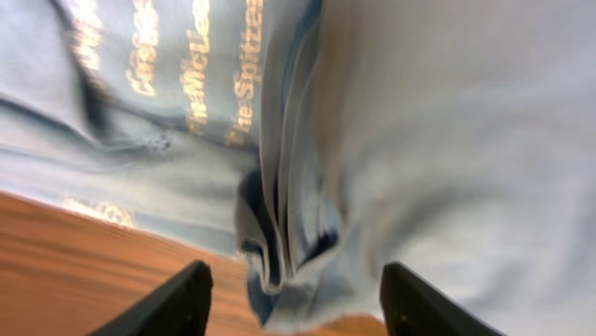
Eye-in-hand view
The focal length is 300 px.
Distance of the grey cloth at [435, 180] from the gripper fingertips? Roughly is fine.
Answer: 8 cm
